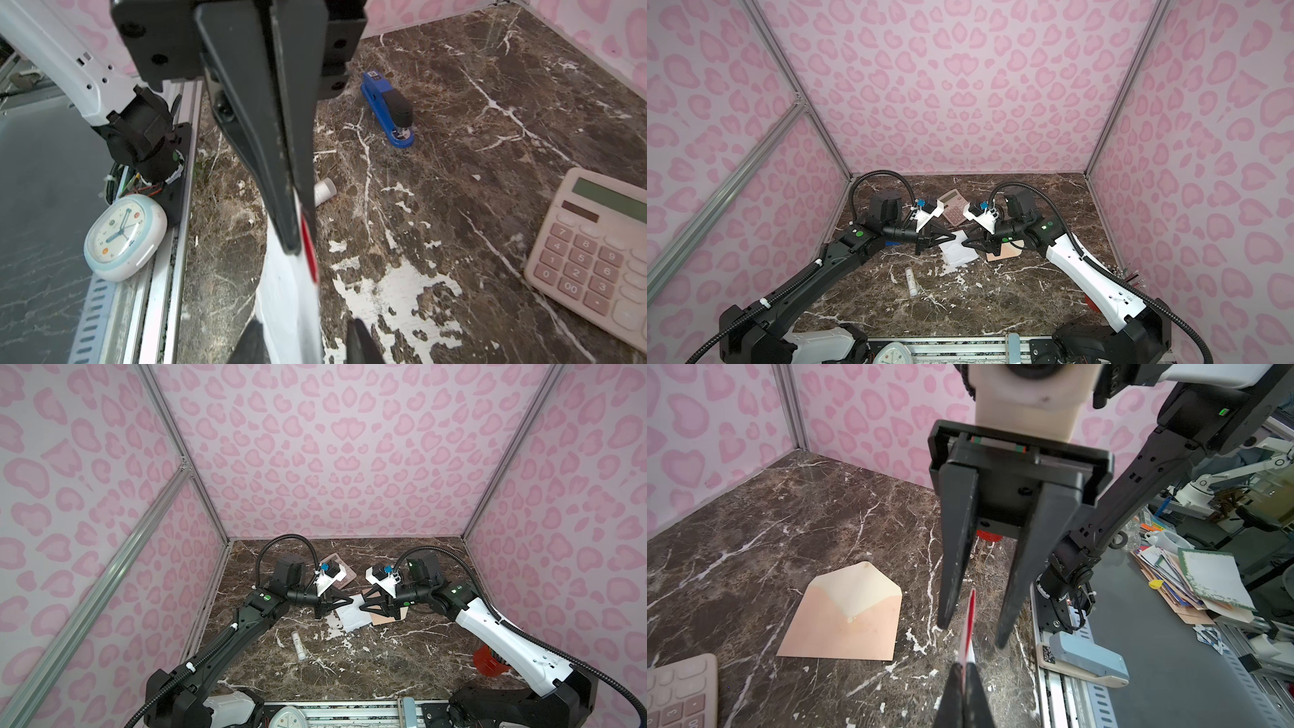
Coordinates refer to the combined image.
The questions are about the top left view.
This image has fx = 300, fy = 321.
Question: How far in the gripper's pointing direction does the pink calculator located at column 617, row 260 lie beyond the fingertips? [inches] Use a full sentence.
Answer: For the fingertips to be even with the pink calculator located at column 617, row 260, the arm must advance 6.3 inches.

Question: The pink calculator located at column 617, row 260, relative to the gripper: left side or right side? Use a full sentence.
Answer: The lateral correction needed for the pink calculator located at column 617, row 260 is to the right.

